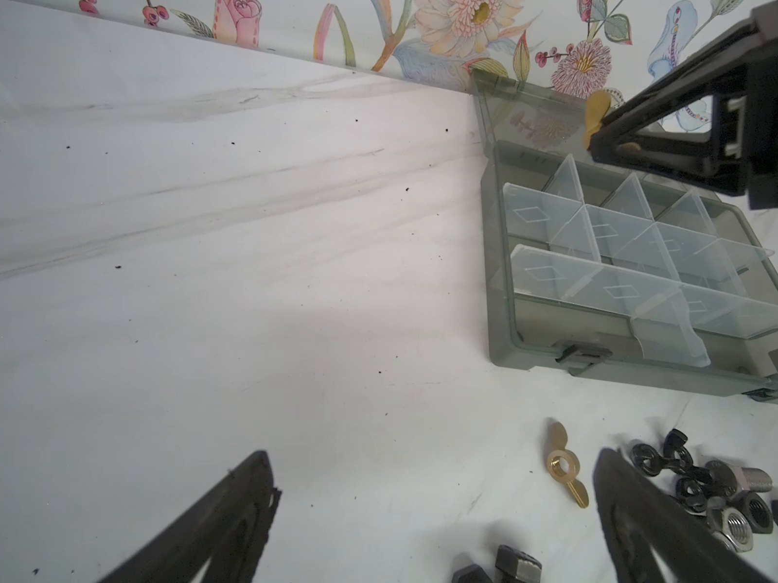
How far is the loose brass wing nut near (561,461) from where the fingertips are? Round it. 17 cm
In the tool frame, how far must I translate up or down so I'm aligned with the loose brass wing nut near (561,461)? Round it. down by 12 cm
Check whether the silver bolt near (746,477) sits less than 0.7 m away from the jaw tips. yes
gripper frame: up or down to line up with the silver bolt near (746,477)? down
